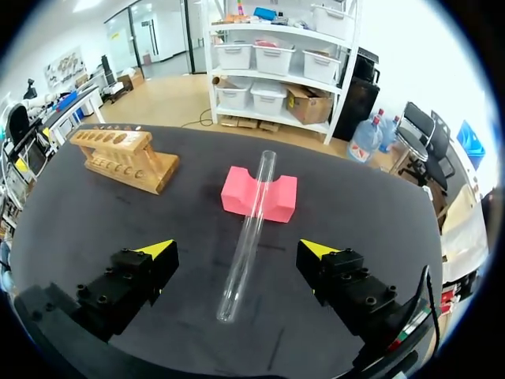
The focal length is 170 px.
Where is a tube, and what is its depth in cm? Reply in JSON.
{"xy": [246, 249], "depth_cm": 17.7}
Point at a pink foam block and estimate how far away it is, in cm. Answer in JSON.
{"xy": [239, 189], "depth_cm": 18.0}
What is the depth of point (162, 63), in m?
3.18
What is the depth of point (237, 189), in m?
0.18
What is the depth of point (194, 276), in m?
0.16
